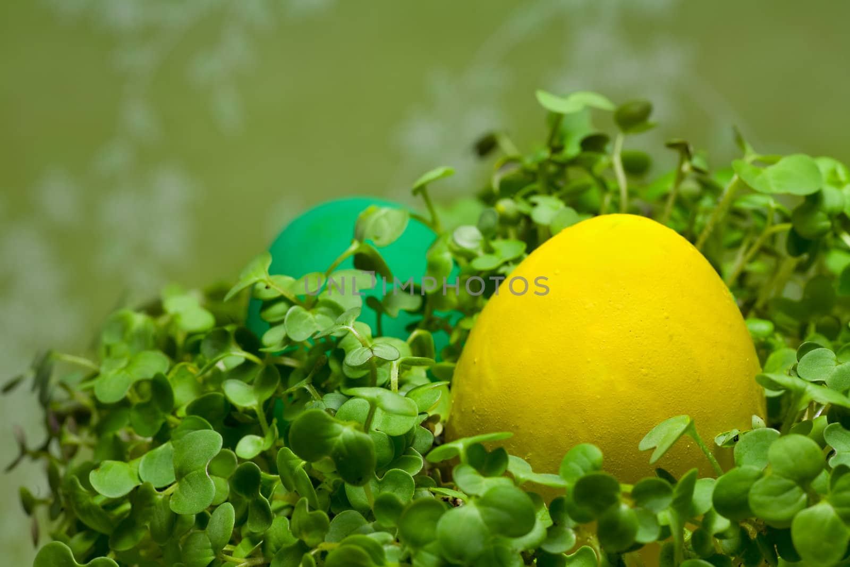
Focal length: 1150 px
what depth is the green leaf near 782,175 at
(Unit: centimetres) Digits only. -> 18.5
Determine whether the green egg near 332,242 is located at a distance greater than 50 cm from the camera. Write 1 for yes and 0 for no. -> 0
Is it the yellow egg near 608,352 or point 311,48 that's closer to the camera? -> yellow egg near 608,352
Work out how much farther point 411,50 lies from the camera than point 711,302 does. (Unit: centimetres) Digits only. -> 10.4
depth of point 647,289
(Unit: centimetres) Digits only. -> 16.6
